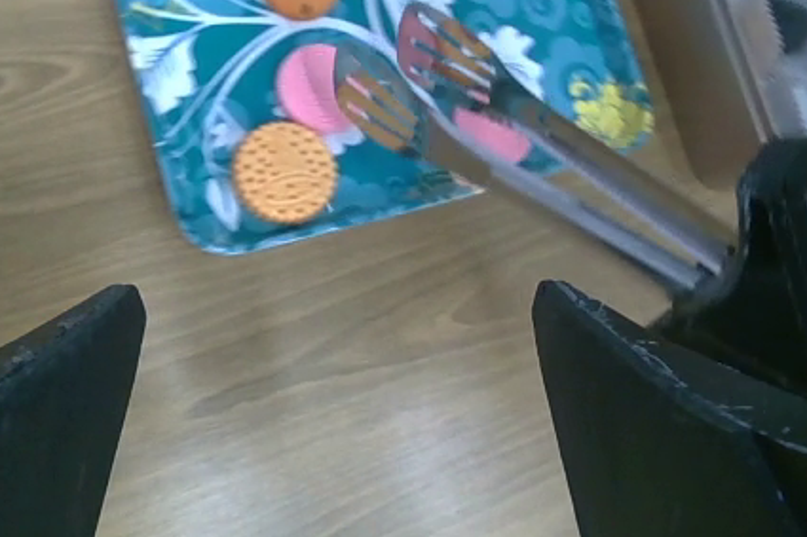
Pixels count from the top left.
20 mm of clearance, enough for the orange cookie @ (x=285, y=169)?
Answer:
No.
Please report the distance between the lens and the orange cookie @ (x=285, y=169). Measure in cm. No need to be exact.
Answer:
It's 34 cm away.
